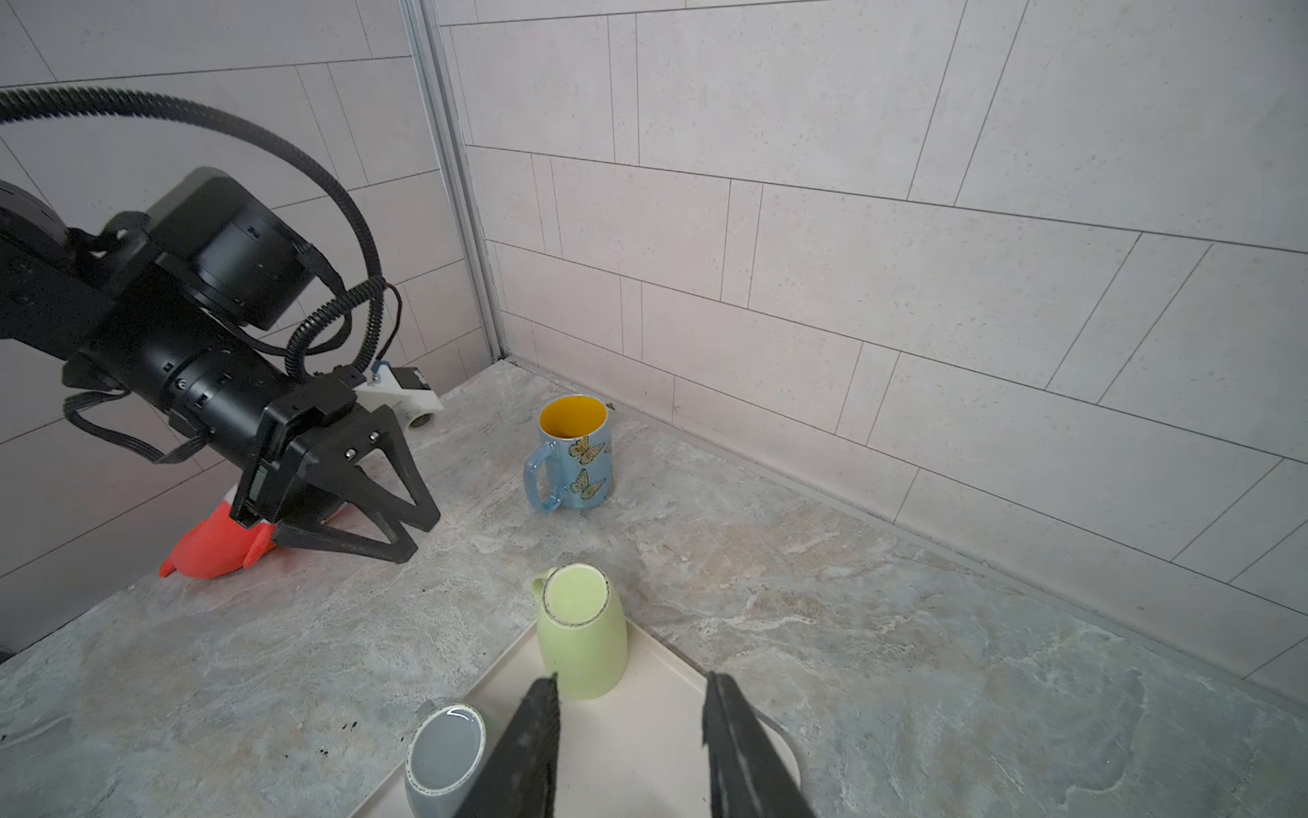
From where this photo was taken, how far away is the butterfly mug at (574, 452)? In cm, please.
The butterfly mug at (574, 452) sits about 53.7 cm away.
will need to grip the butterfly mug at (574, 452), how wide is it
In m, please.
It's about 0.095 m across.
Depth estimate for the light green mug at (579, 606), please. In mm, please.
It's 377 mm away.
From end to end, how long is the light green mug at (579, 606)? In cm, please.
Estimated 11.8 cm.
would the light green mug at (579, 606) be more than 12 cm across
no
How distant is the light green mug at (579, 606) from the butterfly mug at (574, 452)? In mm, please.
Estimated: 197 mm.
